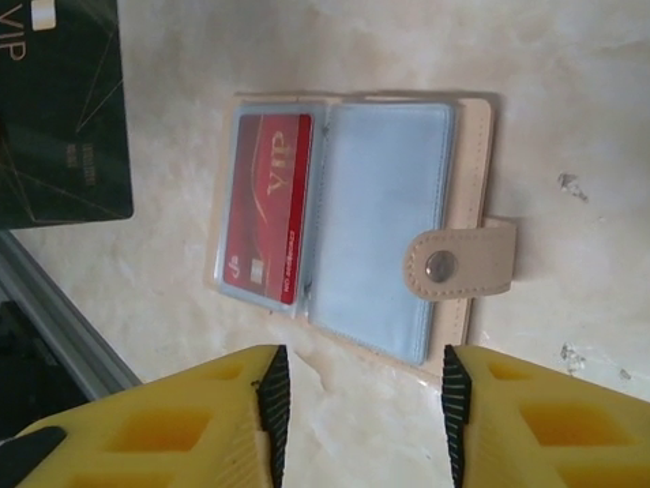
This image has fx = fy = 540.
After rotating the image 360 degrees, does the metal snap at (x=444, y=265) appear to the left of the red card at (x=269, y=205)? No
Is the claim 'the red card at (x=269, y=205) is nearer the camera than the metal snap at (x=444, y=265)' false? Yes
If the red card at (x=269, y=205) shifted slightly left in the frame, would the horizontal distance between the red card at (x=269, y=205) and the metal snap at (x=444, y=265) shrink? No
